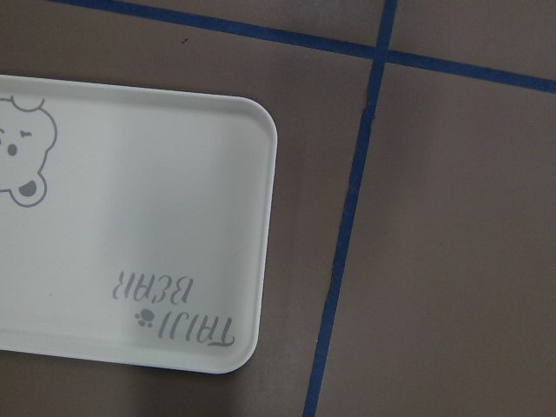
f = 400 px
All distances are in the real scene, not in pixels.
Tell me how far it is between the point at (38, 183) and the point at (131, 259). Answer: 100 mm
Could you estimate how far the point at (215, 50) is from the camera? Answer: 329 mm
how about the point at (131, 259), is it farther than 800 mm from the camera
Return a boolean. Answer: False
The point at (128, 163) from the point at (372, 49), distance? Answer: 221 mm
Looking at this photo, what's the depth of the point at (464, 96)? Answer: 327 mm
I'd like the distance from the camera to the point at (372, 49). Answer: 327 mm
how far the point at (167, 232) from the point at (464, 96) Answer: 268 mm
